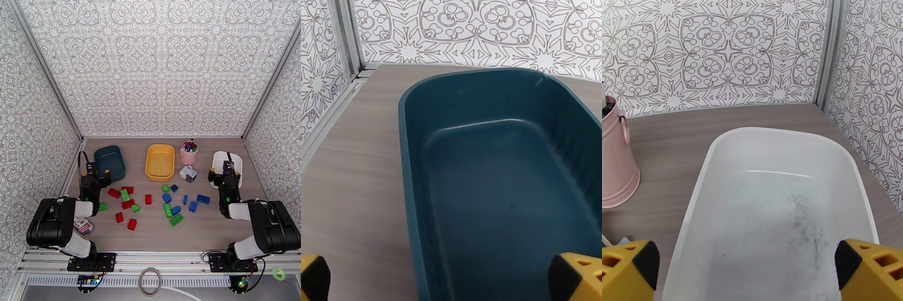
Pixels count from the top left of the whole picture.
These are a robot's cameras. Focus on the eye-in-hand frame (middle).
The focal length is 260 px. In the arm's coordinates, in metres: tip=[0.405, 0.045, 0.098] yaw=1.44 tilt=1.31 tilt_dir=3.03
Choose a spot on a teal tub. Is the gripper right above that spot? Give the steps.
Teal tub: at (410, 154)
Spot straight below the gripper: (438, 297)
Error right in the image ≈ -0.017 m
Error up in the image ≈ 0.099 m
Image right, in the arm's axes = (cos(yaw), sin(yaw)) = (cos(1.44), sin(1.44)) = (0.130, 0.991)
Image up, in the arm's axes = (-sin(yaw), cos(yaw)) = (-0.991, 0.130)
Move = error right × image right + error up × image up = -0.017 × (0.130, 0.991) + 0.099 × (-0.991, 0.130) = (-0.100, -0.004) m
Goal = tip + move = (0.405, 0.045) + (-0.100, -0.004) = (0.305, 0.041) m
Length of the move = √((-0.100)² + (-0.004)²) = 0.100 m
Lined up (within 0.02 m)? 0.100 ≥ 0.02, so no
